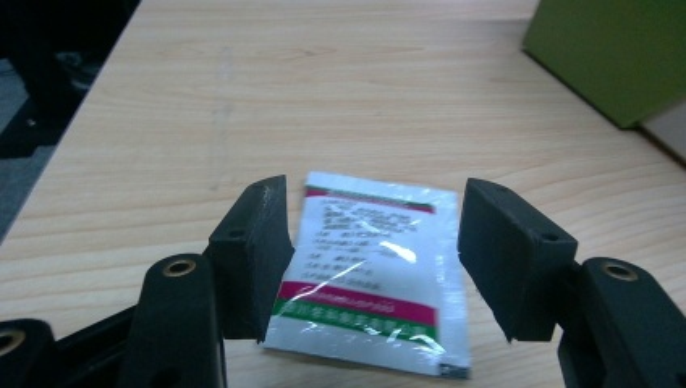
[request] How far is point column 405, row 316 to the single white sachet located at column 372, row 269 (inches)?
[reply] 0.8 inches
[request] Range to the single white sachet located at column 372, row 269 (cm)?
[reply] 13.8 centimeters
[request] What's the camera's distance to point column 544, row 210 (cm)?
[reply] 17.1 centimeters
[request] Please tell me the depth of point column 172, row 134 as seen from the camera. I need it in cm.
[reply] 19.4 centimeters
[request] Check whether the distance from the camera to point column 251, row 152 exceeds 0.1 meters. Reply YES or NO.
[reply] YES
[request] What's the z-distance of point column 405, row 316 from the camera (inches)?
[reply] 5.0 inches
